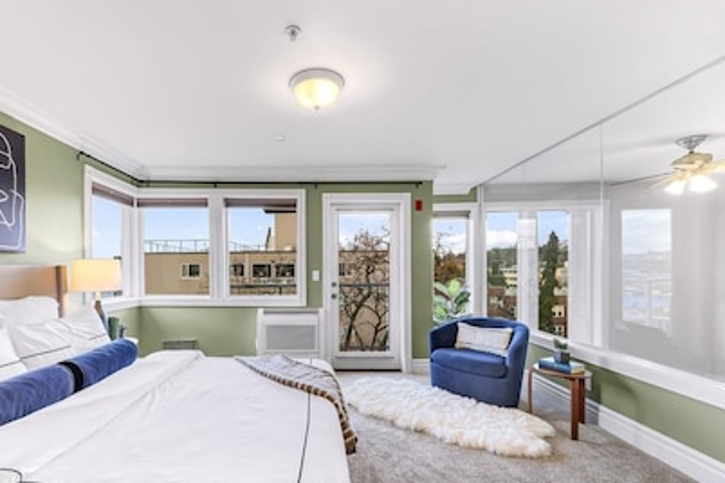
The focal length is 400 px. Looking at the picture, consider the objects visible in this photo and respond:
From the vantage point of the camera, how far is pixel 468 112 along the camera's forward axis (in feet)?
10.8

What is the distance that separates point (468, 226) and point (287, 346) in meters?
3.24

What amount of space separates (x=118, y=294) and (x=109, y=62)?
110 inches

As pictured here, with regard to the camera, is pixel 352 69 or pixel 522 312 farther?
pixel 522 312

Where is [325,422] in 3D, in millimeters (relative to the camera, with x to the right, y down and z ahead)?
(-172, 777, 1633)

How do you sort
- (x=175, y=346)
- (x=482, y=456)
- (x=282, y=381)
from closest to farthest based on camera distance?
(x=282, y=381)
(x=482, y=456)
(x=175, y=346)

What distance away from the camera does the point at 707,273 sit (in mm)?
3502

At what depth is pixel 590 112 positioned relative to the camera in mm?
3411

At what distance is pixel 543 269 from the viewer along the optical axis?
181 inches

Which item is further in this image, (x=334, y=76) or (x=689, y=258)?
(x=689, y=258)

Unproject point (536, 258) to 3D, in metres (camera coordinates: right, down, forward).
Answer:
(1.85, 0.23, 4.73)

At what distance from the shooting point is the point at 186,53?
7.11ft

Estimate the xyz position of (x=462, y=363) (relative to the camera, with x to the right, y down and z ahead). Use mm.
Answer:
(866, 1136, 3732)

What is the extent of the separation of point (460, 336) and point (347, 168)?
87.0 inches

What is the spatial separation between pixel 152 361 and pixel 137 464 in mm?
1334

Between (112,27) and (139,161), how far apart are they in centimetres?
250

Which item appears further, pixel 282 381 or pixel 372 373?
pixel 372 373

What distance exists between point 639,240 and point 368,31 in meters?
3.12

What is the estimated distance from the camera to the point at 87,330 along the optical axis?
2.24m

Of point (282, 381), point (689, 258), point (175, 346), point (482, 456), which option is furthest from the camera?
point (175, 346)

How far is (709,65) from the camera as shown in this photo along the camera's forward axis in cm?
272

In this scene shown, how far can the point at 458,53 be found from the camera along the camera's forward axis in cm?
238

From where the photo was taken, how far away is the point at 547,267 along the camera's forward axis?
455 centimetres
